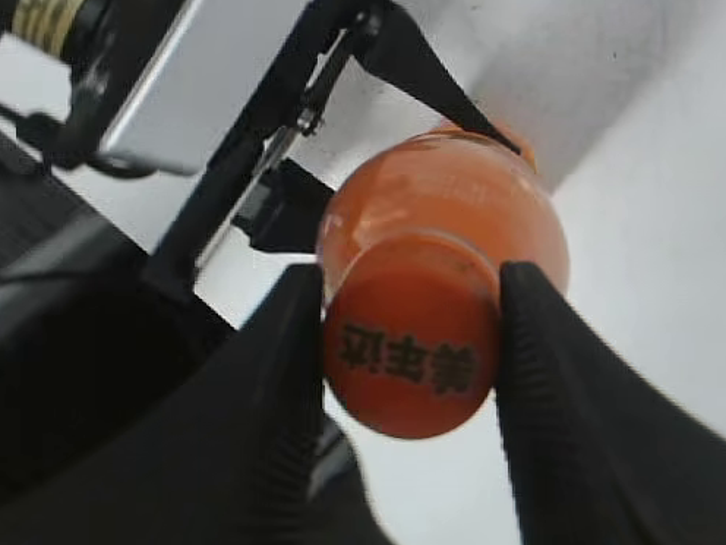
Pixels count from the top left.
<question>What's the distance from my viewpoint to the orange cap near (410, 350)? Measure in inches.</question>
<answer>4.5 inches</answer>
